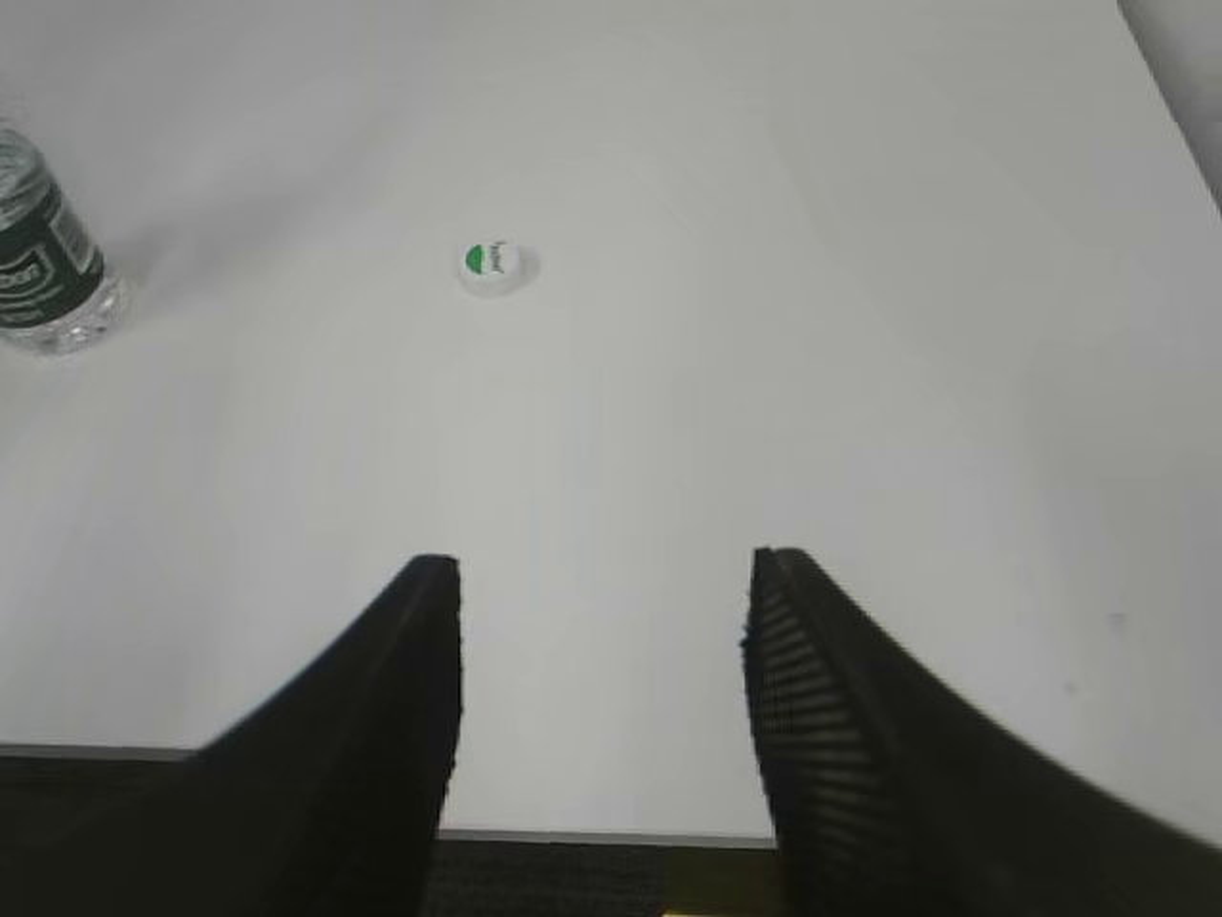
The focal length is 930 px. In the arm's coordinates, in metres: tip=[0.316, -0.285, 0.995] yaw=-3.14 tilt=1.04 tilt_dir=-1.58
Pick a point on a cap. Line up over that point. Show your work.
Cap: pixel (493, 260)
Where the gripper would land: (575, 903)
Error right in the picture ≈ -0.043 m
Error up in the picture ≈ 0.283 m
Picture right, in the arm's axes = (cos(yaw), sin(yaw)) = (cos(-3.14), sin(-3.14)) = (-1.000, -0.002)
Picture up, in the arm's axes = (-sin(yaw), cos(yaw)) = (0.002, -1.000)
Move = error right × picture right + error up × picture up = -0.043 × (-1.000, -0.002) + 0.283 × (0.002, -1.000) = (0.044, -0.283) m
New position = tip + move = (0.316, -0.285) + (0.044, -0.283) = (0.360, -0.568) m
Length of the move = √(0.044² + (-0.283)²) = 0.286 m
Lined up before the move (within 0.02 m)? 0.286 ≥ 0.02, so no
